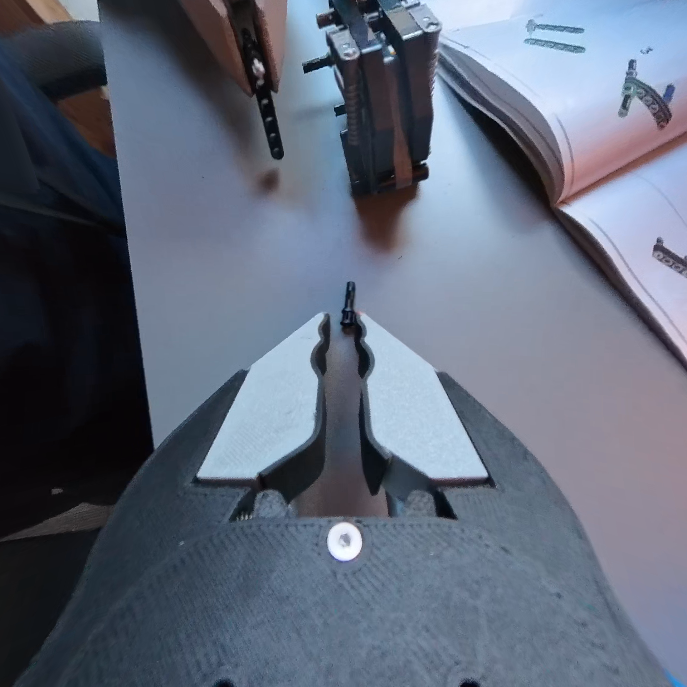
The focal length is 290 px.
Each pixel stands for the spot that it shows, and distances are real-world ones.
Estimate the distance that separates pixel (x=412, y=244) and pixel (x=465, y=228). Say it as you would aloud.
thirty-one millimetres
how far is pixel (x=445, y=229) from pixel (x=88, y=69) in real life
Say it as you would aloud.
four hundred forty-nine millimetres
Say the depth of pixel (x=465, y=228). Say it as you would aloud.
one hundred sixty millimetres
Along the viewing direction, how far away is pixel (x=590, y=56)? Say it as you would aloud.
one hundred forty-seven millimetres
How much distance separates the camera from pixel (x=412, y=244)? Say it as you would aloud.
one hundred sixty-one millimetres
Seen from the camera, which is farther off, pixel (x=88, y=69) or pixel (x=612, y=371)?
pixel (x=88, y=69)
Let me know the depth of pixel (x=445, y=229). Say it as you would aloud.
one hundred sixty-one millimetres
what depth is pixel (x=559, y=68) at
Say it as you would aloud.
one hundred forty-seven millimetres
